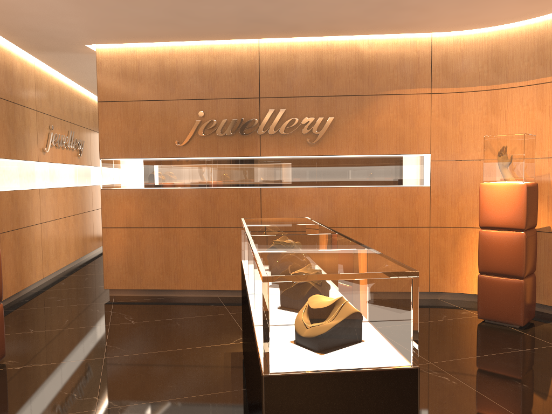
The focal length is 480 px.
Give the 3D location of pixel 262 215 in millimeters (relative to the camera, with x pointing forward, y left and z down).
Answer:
(6200, 171, 108)

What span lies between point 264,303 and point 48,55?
249 inches

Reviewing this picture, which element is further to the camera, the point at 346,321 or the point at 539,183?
the point at 539,183

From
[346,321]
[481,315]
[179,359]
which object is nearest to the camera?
[346,321]

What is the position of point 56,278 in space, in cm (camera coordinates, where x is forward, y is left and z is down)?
(767, 353, 115)

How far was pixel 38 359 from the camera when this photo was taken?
166 inches

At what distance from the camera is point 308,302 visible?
178 cm

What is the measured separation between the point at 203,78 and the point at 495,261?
4085mm

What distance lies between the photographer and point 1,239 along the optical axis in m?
5.87

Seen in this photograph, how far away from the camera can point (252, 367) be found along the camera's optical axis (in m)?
2.53

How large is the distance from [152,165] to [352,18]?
308cm

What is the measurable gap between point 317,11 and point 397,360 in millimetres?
4106

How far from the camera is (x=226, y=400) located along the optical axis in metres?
3.41

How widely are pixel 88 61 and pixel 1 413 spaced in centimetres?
526

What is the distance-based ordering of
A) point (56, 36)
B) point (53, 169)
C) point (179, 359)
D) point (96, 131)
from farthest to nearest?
point (96, 131) > point (53, 169) > point (56, 36) > point (179, 359)

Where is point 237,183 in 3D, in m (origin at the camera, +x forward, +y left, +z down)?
(6.21, 0.49, -0.31)

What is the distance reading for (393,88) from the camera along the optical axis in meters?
5.96

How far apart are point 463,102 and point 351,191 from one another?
1.74 m

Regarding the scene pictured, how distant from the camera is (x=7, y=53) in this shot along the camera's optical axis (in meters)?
6.12

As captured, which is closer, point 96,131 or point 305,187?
point 305,187

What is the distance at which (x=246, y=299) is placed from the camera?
311 centimetres

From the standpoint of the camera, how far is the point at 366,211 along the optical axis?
20.0 feet

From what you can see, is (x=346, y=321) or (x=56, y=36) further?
(x=56, y=36)
